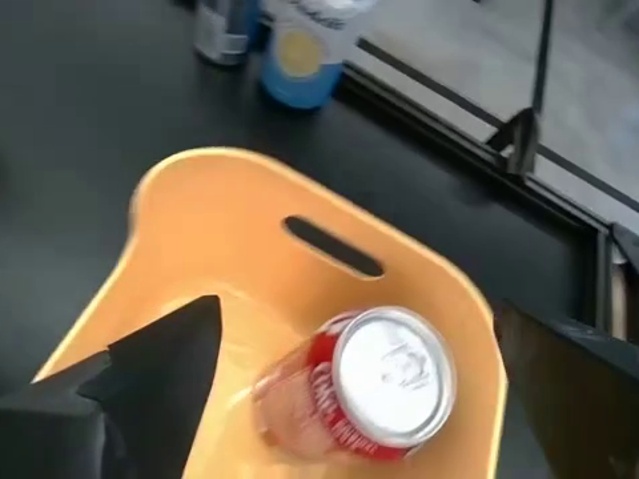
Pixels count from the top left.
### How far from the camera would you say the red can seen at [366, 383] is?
It's 6.6 in away.

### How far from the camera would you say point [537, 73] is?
It's 88.5 in away.

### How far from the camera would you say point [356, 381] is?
It's 6.6 in away.

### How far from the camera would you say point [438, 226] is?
It's 15.3 in away.

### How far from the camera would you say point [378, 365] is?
It's 6.8 in away.

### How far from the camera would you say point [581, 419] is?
It's 3.0 in away.

